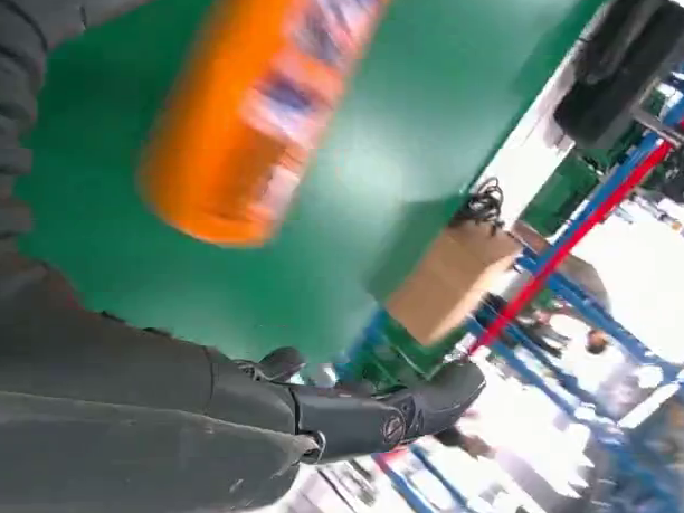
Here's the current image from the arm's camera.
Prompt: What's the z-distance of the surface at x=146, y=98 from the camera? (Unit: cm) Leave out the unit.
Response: 29.2

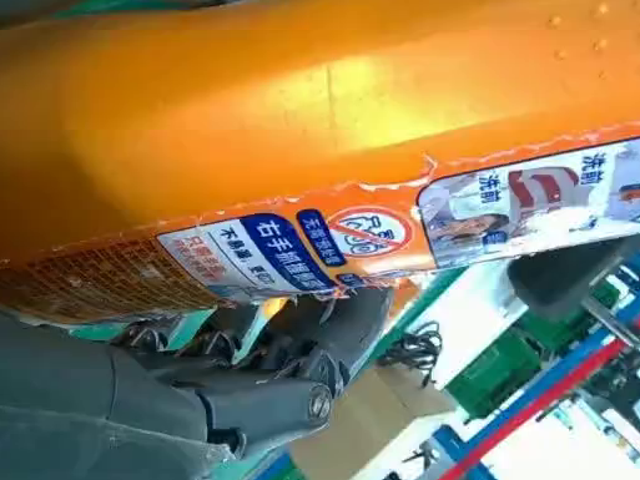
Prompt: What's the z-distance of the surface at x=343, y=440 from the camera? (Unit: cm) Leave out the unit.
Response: 84.2

